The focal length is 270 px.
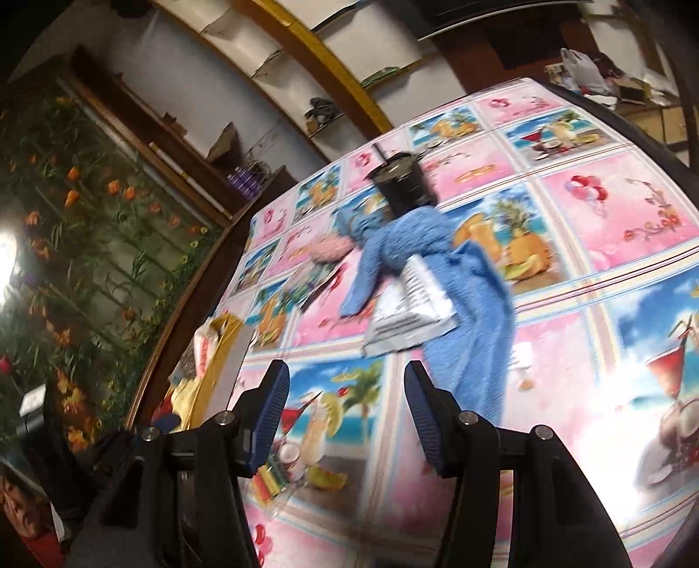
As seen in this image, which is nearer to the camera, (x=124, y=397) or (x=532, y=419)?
(x=532, y=419)

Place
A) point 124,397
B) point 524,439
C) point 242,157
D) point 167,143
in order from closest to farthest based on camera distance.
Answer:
point 524,439 < point 124,397 < point 167,143 < point 242,157

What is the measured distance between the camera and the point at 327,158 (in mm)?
1402

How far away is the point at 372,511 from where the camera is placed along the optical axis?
12.8cm

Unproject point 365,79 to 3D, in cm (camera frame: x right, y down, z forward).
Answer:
(10.7, -119.4, 113.3)

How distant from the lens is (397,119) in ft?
4.17

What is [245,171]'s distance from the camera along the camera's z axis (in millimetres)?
1428

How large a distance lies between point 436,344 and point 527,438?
10.5 cm

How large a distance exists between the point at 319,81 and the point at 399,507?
1.61 m

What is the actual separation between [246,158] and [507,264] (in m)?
1.96

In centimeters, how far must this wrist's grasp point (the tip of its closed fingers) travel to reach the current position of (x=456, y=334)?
7.8

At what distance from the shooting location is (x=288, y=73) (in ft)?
3.67

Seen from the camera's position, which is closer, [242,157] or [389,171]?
[389,171]

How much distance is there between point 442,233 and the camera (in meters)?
0.19

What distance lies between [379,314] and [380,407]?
2.76 inches

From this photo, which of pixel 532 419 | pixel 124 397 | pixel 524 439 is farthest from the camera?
pixel 124 397

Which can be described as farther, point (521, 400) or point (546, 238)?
point (546, 238)

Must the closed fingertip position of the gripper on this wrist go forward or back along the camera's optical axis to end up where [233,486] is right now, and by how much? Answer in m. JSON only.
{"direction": "back", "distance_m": 0.080}

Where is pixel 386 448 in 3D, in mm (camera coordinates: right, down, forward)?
(26, 99, 153)

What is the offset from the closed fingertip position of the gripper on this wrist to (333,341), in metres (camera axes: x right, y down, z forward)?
(-0.013, 0.006, 0.121)

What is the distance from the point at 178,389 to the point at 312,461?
0.645 feet

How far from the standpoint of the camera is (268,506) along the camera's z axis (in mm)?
170

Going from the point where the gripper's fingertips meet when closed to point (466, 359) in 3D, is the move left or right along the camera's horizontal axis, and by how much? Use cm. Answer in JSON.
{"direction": "right", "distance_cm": 7.0}

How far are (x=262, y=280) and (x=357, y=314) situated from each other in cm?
26.6

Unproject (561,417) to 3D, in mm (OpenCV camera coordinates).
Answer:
(112, 63, 96)

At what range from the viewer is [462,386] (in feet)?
0.45

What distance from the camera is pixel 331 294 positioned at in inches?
11.76
